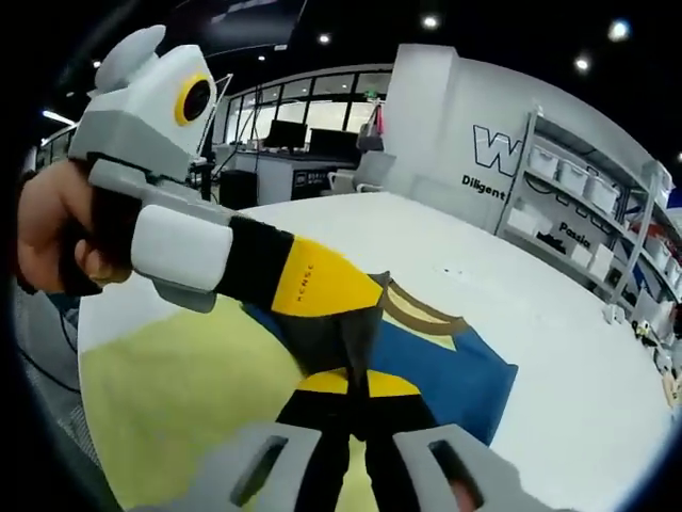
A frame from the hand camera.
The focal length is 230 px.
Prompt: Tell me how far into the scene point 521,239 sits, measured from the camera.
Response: It's roughly 180.4 cm from the lens.

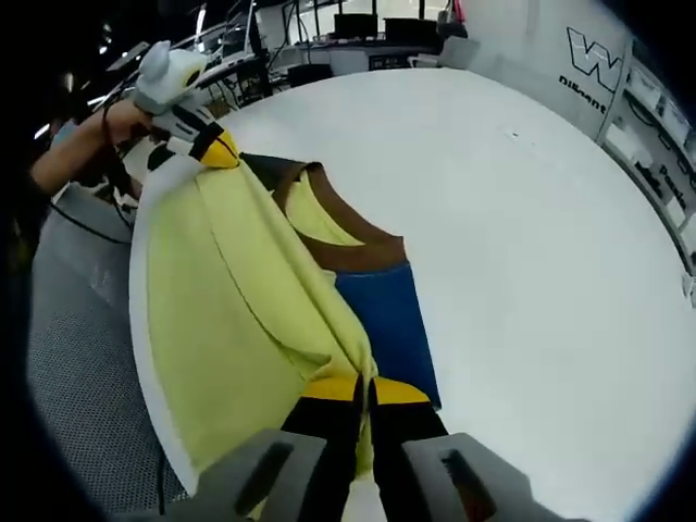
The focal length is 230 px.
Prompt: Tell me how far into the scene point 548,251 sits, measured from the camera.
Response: It's roughly 15.8 cm from the lens.

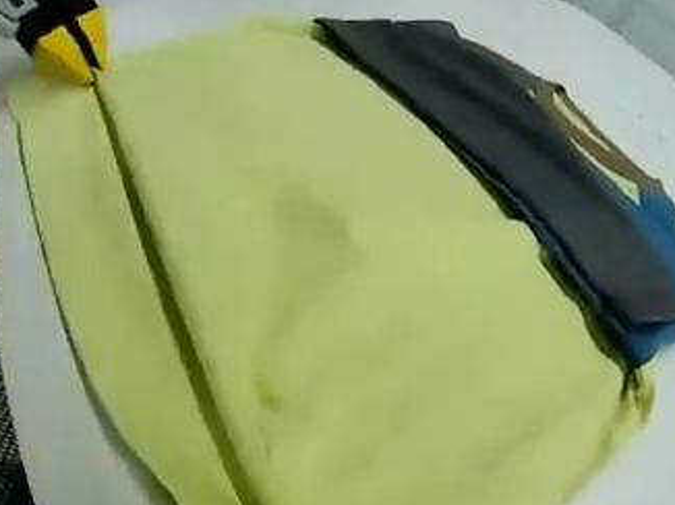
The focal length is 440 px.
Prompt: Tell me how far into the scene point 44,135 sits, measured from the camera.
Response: It's roughly 20.5 cm from the lens.

